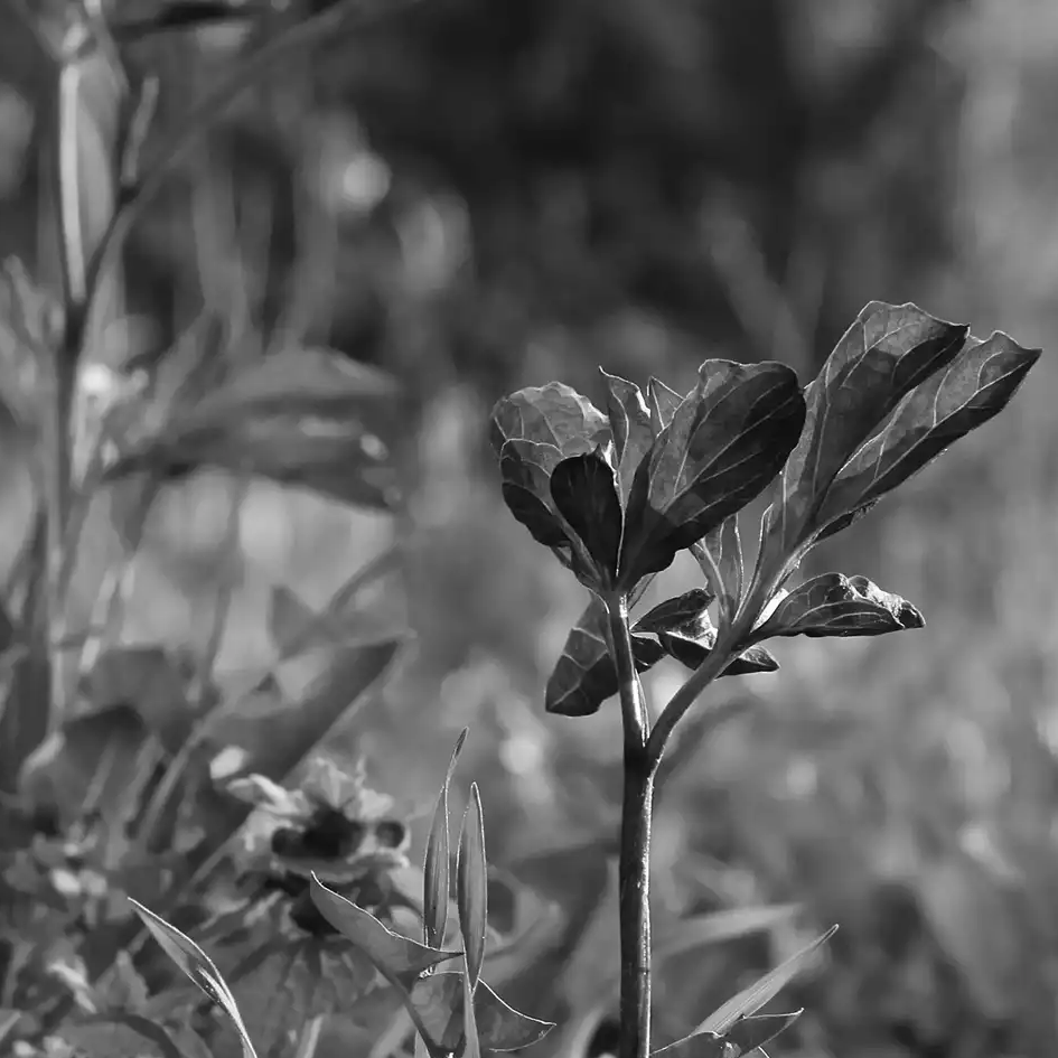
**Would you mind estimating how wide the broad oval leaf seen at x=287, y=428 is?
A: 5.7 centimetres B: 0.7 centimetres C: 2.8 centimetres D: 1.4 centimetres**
C

